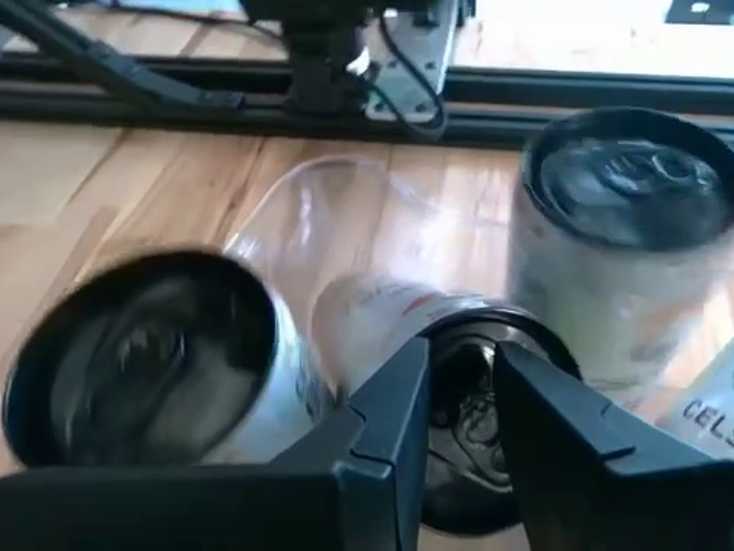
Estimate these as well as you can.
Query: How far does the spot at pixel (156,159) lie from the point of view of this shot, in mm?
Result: about 396 millimeters
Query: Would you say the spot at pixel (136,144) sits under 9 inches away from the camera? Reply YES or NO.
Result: NO
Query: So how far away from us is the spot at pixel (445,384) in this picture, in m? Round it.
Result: about 0.11 meters
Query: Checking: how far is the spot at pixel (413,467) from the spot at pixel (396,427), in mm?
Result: about 14 millimeters
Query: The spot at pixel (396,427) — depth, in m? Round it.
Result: about 0.07 meters
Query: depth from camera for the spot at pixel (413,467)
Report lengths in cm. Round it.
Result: about 8 centimeters
